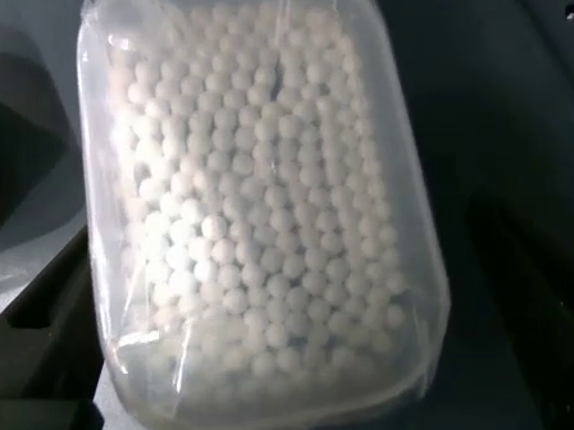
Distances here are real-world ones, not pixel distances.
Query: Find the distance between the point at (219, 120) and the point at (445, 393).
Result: About 12.0 cm
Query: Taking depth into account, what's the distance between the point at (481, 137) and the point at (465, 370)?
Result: About 8.8 cm
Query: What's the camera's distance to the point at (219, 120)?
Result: About 9.4 cm
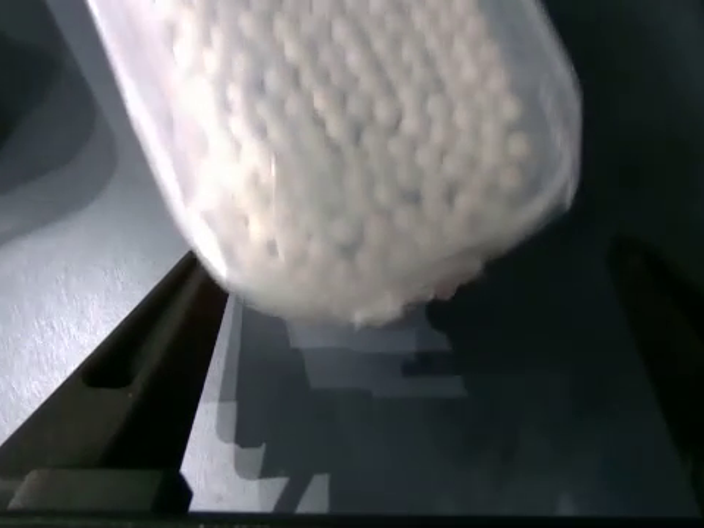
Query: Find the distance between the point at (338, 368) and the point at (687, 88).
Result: About 14.6 cm
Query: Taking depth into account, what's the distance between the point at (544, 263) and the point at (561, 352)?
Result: About 2.7 cm
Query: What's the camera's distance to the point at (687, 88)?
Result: About 15.2 cm
